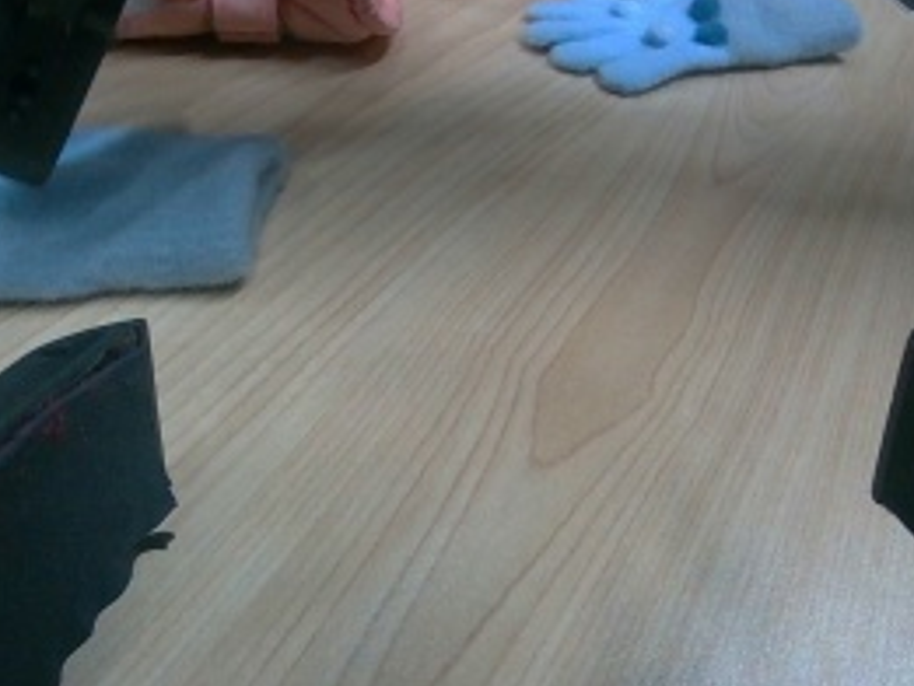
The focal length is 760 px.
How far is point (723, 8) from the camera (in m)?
0.298
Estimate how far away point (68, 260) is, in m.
0.171
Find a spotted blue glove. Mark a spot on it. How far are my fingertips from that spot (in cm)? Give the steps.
Where the fingertips would meet: pixel (513, 380), depth ≈ 11.4 cm
Spotted blue glove: pixel (635, 36), depth ≈ 29.3 cm
Ahead = object depth − fingertip depth = 29.3 − 11.4 = 17.9 cm
Right of the fingertips ≈ 6.3 cm
Down from the fingertips ≈ -12.1 cm
Straight-line distance = √(ahead² + right² + down²) = √(17.9² + 6.3² + (-12.1)²) = 22.5 cm
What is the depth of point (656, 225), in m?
0.217
